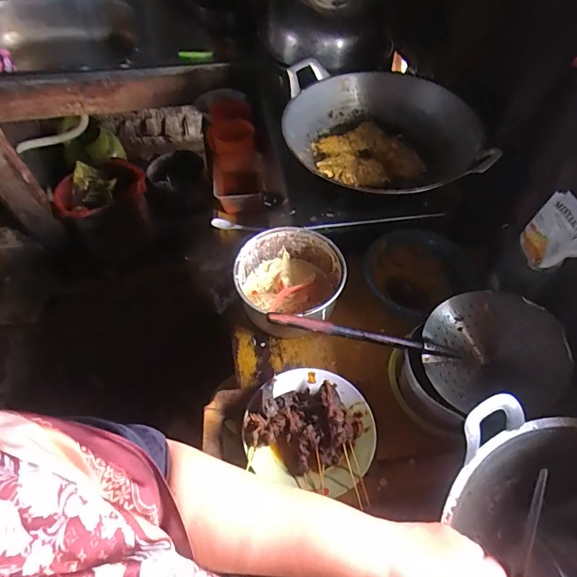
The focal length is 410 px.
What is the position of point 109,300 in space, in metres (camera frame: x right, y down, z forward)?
(-0.802, 0.052, 1.830)

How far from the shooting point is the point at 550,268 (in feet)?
2.167

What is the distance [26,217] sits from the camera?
160.3cm

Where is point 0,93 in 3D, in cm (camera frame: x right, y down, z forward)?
(-80.2, -54.3, 114.1)

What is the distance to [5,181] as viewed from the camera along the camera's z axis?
142.0 centimetres

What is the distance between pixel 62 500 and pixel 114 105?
1276mm

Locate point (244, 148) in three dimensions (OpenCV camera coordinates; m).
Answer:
(-0.117, -0.375, 1.097)

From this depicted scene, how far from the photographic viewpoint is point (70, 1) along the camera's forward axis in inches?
52.50

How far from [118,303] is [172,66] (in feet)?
3.446

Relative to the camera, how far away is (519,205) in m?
0.789

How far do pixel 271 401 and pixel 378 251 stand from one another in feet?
1.422

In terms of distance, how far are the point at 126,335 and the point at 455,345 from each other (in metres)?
1.597

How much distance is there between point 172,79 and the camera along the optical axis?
1267 millimetres

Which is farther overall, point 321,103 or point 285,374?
point 321,103

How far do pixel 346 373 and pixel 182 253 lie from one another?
4.247 ft

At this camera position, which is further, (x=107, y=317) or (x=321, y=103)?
(x=107, y=317)

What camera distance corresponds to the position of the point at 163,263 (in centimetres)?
186.3

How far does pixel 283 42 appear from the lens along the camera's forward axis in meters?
1.160

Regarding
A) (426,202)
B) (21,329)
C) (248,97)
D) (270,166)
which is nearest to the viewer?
(426,202)

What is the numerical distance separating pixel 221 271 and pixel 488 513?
631 millimetres

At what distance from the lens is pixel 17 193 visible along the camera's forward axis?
148.0cm

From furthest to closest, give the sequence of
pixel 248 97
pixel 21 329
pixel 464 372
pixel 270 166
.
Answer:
pixel 21 329 > pixel 248 97 > pixel 270 166 > pixel 464 372

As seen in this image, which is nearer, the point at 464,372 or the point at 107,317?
the point at 464,372
